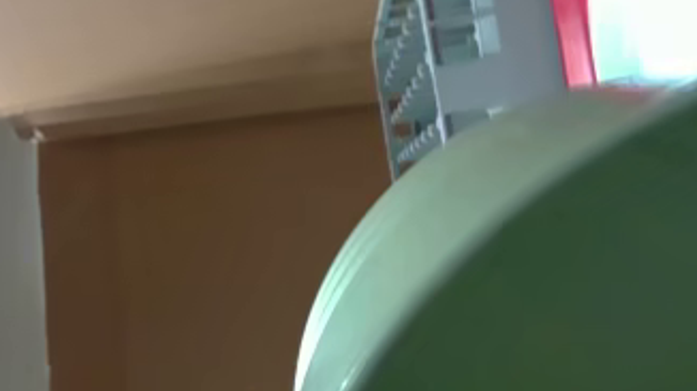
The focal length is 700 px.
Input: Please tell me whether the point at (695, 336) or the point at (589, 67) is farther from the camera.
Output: point at (589, 67)
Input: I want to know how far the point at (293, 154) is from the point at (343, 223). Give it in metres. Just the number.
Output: 0.16
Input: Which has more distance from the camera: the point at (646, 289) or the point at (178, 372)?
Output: point at (178, 372)
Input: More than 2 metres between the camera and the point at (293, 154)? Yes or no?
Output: No.
